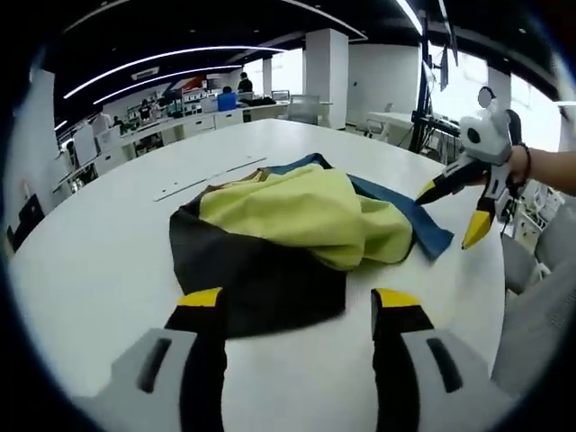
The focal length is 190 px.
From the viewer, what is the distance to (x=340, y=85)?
135.73 inches

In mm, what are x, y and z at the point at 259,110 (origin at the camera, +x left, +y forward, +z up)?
(530, 2419, 1477)

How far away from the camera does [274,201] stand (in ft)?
0.674

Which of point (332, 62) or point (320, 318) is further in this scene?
point (332, 62)

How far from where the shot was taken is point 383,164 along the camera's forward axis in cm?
43.5

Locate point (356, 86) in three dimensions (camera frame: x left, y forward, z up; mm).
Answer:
(-1496, 3792, 3127)

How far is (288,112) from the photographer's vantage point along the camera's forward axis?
2560mm

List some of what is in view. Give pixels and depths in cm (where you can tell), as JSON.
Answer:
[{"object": "garment", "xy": [288, 225], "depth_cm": 17.9}, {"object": "white table", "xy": [90, 252]}]

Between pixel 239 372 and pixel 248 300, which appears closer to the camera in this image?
pixel 239 372

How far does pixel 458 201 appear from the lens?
303mm

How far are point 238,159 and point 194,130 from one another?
6.261 ft

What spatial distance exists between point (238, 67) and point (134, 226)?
23.469ft

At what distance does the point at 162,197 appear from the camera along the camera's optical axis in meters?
0.321

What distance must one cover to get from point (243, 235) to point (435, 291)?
0.220 m

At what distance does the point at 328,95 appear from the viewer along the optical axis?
3.421 m

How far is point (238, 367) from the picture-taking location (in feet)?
0.361

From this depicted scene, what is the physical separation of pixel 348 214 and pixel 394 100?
15.296 feet

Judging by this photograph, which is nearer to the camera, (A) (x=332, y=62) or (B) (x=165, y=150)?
(B) (x=165, y=150)
